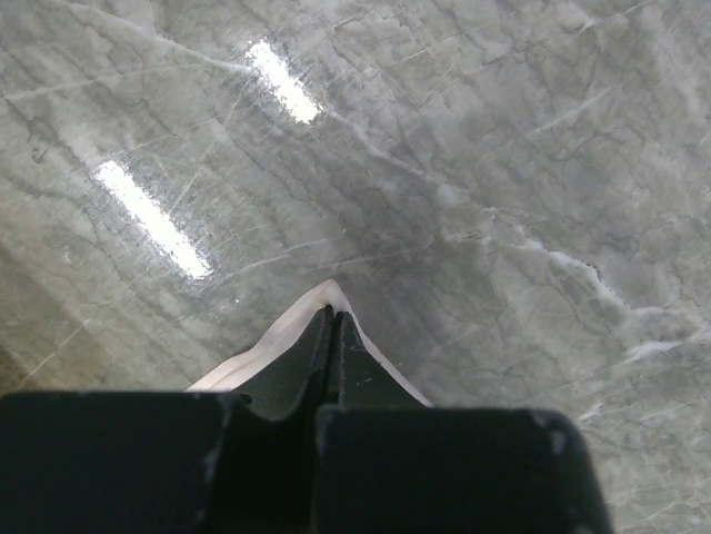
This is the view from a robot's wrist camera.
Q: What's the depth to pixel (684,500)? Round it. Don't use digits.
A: nineteen centimetres
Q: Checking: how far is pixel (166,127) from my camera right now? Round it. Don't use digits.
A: fourteen centimetres
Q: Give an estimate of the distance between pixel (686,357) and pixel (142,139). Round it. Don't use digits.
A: twenty-one centimetres
